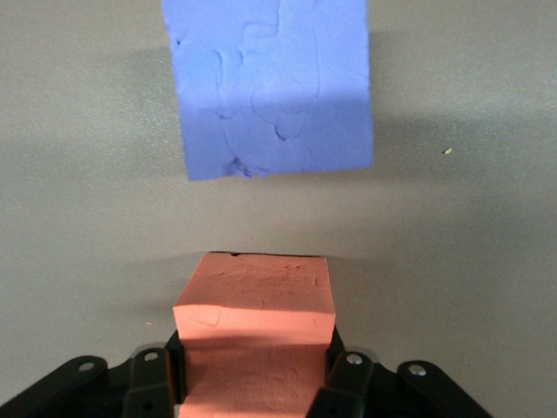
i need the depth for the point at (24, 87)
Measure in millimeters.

160

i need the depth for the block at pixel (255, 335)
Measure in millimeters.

129

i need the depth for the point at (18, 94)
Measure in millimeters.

161

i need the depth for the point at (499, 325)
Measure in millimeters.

185

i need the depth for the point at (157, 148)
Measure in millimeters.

166

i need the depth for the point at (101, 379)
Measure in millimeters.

106

